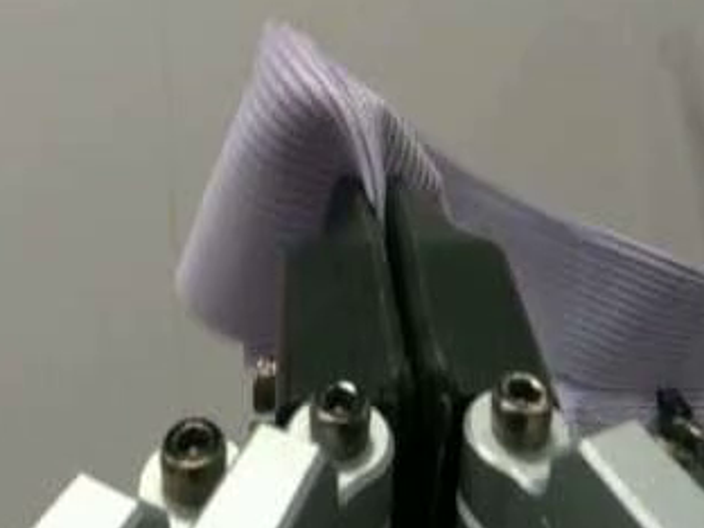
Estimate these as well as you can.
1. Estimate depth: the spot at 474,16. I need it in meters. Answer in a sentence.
In camera coordinates, the spot at 474,16 has a depth of 0.922m.
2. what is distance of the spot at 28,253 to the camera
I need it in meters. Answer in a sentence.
The spot at 28,253 has a depth from the camera of 0.696m.
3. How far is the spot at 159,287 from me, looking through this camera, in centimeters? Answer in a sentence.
From where the picture was taken, the spot at 159,287 is about 73.2cm away.
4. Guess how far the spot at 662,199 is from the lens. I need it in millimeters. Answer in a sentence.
Along the camera's viewing axis, the spot at 662,199 is 962mm out.
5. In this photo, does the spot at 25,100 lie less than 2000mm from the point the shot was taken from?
Yes.
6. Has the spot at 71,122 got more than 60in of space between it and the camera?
No.
